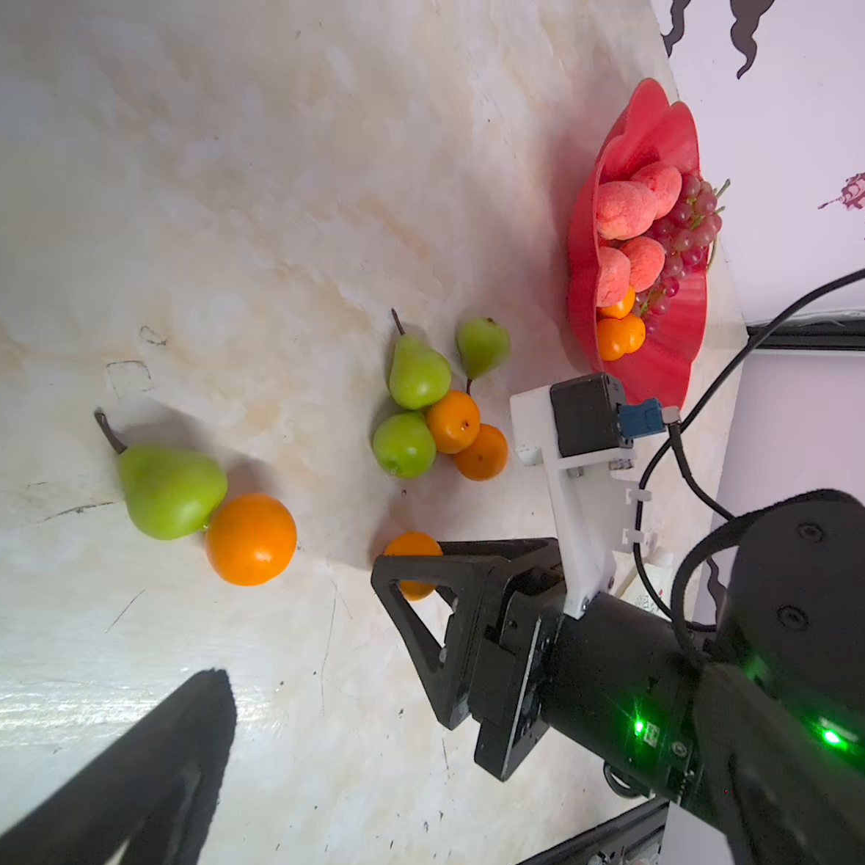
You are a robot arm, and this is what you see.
> Which direction, left or right, aligns the end effector with the pear seen at (172, 481)?
Left.
> wrist camera vertical offset from the gripper's centerline to the red bowl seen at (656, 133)
Up 103 millimeters.
> distance from fingertips to the orange seen at (250, 542)?
About 116 millimeters.
> Question for the scene: gripper goes 48 millimeters ahead in its facing direction — is the pear seen at (172, 481) still beyond it?
Yes.
> What is the remaining forward travel for the fingers to reach the red bowl?
About 388 millimeters.
> Left or right: where is the red bowl relative to the jaws?
Right.
